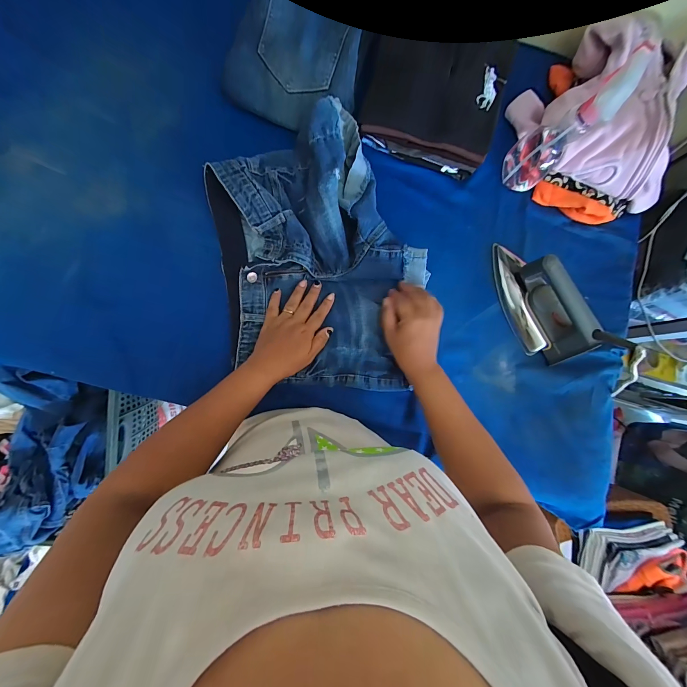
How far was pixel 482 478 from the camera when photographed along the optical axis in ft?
1.126

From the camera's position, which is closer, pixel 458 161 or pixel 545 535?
pixel 545 535

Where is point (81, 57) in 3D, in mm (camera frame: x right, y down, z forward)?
(-430, -469, 482)

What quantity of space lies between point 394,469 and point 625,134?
0.653 meters

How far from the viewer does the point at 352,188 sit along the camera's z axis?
0.480m

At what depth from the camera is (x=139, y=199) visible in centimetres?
47.5

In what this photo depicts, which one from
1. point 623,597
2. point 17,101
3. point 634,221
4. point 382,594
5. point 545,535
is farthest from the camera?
point 623,597

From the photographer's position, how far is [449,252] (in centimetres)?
52.5

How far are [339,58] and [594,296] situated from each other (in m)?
0.612

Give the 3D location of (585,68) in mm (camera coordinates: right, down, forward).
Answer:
(440, -499, 533)

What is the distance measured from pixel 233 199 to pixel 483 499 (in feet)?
1.680

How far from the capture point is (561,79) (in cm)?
55.9

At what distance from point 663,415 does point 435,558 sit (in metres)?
1.867

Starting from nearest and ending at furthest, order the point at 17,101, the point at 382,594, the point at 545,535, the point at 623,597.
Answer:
the point at 382,594 < the point at 545,535 < the point at 17,101 < the point at 623,597

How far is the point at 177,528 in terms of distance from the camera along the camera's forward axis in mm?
184

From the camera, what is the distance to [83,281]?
1.460ft

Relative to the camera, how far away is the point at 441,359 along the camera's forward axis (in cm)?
51.7

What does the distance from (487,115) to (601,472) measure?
0.604 metres

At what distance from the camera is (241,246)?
477mm

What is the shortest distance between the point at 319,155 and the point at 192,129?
231 millimetres

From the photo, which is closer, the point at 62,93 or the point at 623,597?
the point at 62,93

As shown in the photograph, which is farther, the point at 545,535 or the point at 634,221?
the point at 634,221

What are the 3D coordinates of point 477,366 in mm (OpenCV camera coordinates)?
(238, 40, 520)
